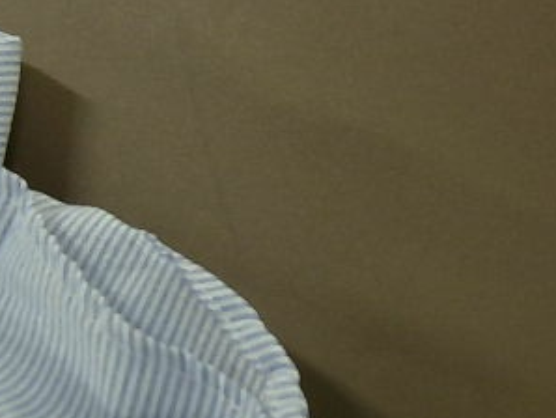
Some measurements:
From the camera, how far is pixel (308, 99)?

0.217m

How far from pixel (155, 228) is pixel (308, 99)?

0.051m

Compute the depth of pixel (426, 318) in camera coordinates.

0.202m

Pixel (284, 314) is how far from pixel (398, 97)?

0.059m

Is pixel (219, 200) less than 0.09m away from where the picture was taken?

no

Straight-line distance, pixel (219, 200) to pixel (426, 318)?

0.059m

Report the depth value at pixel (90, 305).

0.195m

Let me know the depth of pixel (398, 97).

0.212m

